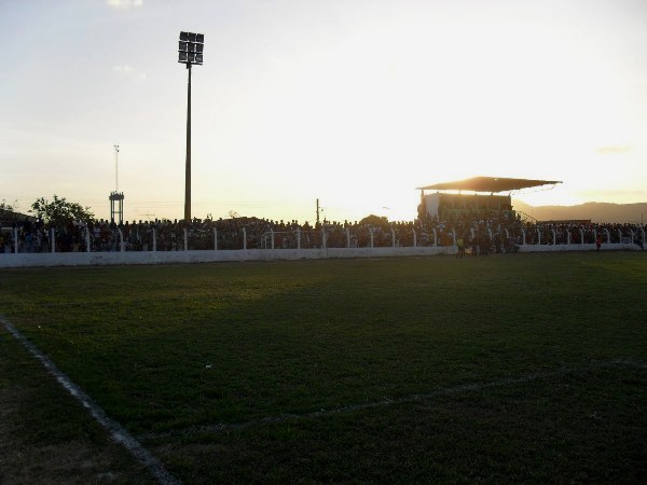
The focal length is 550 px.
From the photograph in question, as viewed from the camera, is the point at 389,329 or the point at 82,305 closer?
the point at 389,329

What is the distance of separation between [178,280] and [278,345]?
35.8 feet

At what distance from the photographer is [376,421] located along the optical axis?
461 centimetres

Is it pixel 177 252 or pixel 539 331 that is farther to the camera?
pixel 177 252

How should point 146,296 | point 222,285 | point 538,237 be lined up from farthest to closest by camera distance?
point 538,237 > point 222,285 > point 146,296

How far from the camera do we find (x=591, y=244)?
4450 cm

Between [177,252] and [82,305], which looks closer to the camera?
[82,305]

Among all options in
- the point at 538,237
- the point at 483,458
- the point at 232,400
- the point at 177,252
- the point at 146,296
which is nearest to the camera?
the point at 483,458

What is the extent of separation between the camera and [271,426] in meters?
4.52

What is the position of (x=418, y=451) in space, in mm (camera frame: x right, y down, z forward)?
(696, 1522, 4031)

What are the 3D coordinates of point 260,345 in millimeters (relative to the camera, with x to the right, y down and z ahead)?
(-862, 1407, 7551)

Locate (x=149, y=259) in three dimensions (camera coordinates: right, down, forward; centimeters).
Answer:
(-838, 80, 2658)

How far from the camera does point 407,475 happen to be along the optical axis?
364 cm

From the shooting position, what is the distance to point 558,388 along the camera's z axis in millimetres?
5539

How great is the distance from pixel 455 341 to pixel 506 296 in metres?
5.72

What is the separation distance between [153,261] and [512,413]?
23931 millimetres

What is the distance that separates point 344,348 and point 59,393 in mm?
3473

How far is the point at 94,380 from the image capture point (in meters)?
5.80

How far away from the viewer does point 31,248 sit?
79.9 feet

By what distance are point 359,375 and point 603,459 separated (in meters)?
2.65

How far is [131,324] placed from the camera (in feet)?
30.5

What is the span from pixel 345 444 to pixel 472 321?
577 centimetres

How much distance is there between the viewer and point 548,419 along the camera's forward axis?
467 centimetres
